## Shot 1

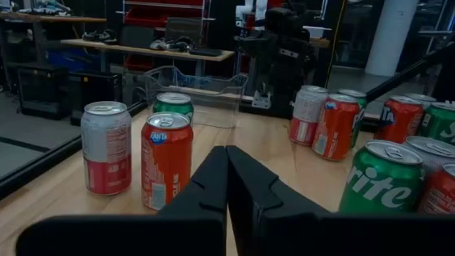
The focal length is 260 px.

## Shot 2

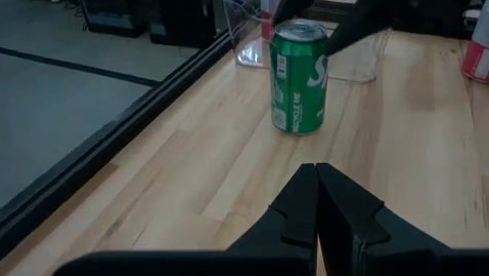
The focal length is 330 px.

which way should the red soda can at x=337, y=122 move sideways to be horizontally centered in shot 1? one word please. Left
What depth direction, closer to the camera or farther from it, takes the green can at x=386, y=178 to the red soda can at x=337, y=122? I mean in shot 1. Farther
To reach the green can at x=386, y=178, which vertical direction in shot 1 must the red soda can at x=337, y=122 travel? Down
